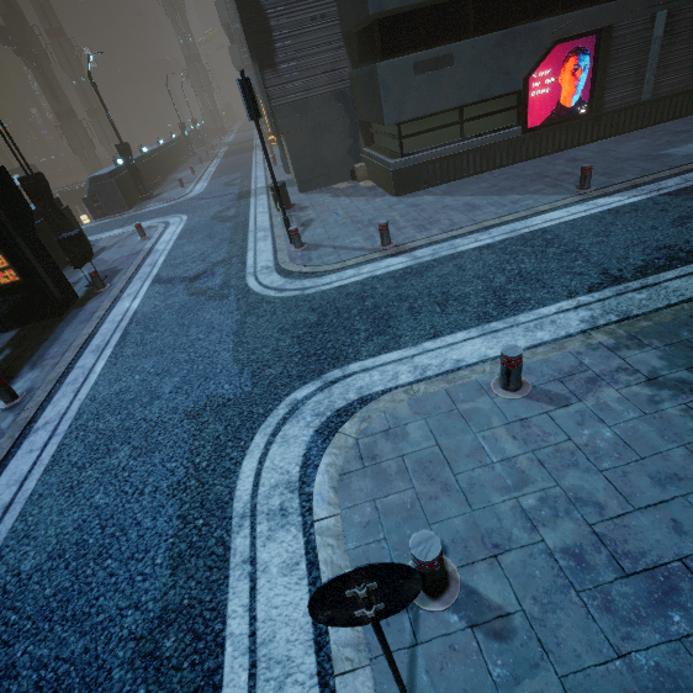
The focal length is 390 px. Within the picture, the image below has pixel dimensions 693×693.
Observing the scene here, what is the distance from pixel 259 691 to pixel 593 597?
100 inches

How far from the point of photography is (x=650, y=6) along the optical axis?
1100 centimetres

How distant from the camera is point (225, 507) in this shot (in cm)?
428

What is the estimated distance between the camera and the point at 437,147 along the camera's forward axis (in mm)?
12181

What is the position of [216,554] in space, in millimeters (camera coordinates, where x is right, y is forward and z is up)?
(-1273, 3854, -2031)

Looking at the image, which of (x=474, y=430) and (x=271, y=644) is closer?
(x=271, y=644)

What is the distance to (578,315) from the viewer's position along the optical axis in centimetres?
570

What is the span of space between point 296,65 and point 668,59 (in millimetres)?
11509

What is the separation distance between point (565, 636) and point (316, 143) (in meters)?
15.7

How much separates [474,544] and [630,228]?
7155mm

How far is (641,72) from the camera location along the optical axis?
38.9 ft

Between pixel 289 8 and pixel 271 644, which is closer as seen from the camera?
pixel 271 644

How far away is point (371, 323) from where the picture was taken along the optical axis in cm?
671

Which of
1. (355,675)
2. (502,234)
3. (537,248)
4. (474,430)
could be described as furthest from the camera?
(502,234)

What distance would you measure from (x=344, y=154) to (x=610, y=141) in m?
8.89

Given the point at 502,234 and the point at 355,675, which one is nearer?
the point at 355,675

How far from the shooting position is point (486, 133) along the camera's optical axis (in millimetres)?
12245

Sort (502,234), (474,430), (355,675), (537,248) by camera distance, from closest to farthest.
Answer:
(355,675), (474,430), (537,248), (502,234)

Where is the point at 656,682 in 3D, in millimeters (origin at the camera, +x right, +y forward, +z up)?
(1934, 2456, -2095)

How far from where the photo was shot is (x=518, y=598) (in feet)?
9.76

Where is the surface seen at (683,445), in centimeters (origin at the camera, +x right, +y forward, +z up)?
(315, 369, -93)

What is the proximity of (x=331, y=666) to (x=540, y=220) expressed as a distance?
8.93 meters

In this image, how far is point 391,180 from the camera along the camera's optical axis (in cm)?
1226
